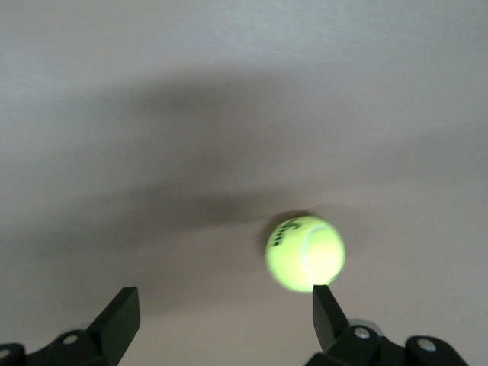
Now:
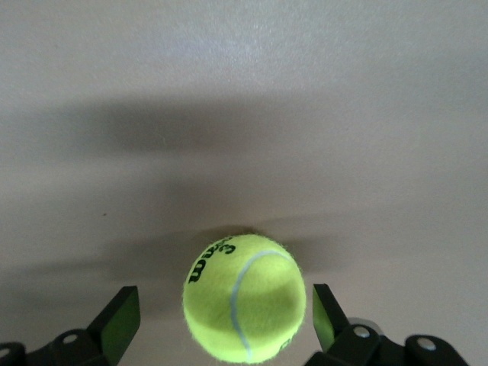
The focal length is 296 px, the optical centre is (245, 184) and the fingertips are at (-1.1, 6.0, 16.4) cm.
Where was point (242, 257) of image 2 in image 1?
[304, 230]
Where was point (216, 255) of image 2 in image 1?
[288, 230]
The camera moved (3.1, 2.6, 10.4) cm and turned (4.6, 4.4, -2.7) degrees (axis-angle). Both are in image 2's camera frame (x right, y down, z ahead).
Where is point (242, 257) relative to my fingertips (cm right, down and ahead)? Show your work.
Match in image 1: (304, 230)
Lens distortion: small
With the camera's turn undone = (304, 230) rotated by (-4.6, -4.4, 2.7) degrees = (279, 256)
Parallax in x = 279 − 242 = 37 px
Pixels from centre = 279 − 245 = 34 px
Depth = (focal length × move right − pixels from centre × move ahead) ÷ parallax = (296 × 3.1 − 34 × 10.4) ÷ 37 = (917.6 − 353.6) ÷ 37 = 564 ÷ 37 = 15.2 cm
Right of the camera = (x − centre x) × depth ÷ focal length = (242 − 245) × 15.2 ÷ 296 = -0.2 cm
Down from the camera = (y − centre y) × depth ÷ focal length = (257 − 184) × 15.2 ÷ 296 = 3.7 cm
Offset = (right, down, depth) − fingertips = (-0.2, 3.7, 15.2) − (-1.1, 6.0, 16.4) = (0.9, -2.3, -1.2) cm
Between the fingers? no
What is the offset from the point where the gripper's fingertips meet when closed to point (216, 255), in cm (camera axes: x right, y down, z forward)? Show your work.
Match in image 1: (288, 230)
Lens distortion: small
With the camera's turn undone = (288, 230) rotated by (-4.6, -4.4, 2.7) degrees = (263, 256)
Parallax in x = 263 − 216 = 47 px
Pixels from centre = 263 − 245 = 18 px
Depth = (focal length × move right − pixels from centre × move ahead) ÷ parallax = (296 × 3.1 − 18 × 10.4) ÷ 47 = (917.6 − 187.2) ÷ 47 = 730.4 ÷ 47 = 15.5 cm
Right of the camera = (x − centre x) × depth ÷ focal length = (216 − 245) × 15.5 ÷ 296 = -1.5 cm
Down from the camera = (y − centre y) × depth ÷ focal length = (255 − 184) × 15.5 ÷ 296 = 3.7 cm
Offset = (right, down, depth) − fingertips = (-1.5, 3.7, 15.5) − (-1.1, 6.0, 16.4) = (-0.4, -2.3, -0.9) cm
Between the fingers? no
